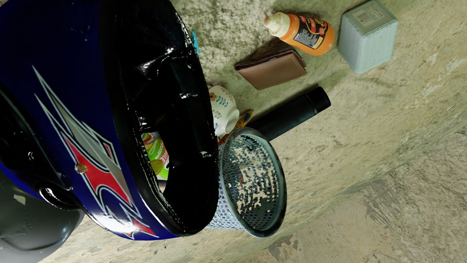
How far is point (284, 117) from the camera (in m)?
0.857
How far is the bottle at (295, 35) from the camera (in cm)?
61.3
